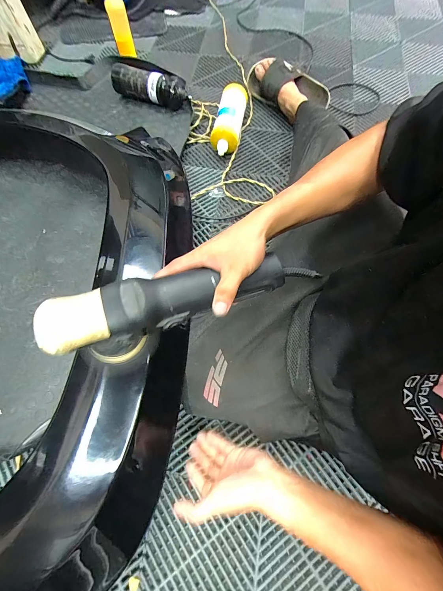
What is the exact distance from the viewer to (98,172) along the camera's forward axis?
735 millimetres

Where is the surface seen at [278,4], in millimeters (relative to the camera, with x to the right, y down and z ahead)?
(244, -1249, 1098)

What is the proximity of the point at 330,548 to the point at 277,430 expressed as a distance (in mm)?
158

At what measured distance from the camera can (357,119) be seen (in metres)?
0.847

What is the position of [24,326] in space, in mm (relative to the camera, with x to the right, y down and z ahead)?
(-456, 73, 590)

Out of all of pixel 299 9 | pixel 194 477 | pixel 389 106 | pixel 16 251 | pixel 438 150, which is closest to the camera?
pixel 438 150

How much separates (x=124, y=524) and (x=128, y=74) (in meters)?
1.124

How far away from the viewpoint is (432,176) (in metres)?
0.242

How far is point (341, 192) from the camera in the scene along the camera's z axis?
1.107 feet

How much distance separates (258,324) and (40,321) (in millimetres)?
318

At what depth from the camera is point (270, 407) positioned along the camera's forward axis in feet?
1.393

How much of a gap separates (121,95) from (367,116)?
82.4cm

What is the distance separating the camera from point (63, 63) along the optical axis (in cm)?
92.2

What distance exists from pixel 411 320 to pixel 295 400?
0.857ft

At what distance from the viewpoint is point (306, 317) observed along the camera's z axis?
16.92 inches

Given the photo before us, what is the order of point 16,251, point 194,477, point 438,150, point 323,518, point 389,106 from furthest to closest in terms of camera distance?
point 389,106 > point 16,251 > point 194,477 > point 323,518 > point 438,150

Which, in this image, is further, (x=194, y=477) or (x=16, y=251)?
(x=16, y=251)

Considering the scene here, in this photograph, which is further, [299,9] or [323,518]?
[299,9]

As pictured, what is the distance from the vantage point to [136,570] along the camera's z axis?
1.455ft

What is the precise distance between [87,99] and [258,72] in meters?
0.585

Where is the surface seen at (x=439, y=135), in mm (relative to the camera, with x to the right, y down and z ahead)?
(202, -149, 237)

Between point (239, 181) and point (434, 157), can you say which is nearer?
point (434, 157)

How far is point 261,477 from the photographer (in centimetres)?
32.1
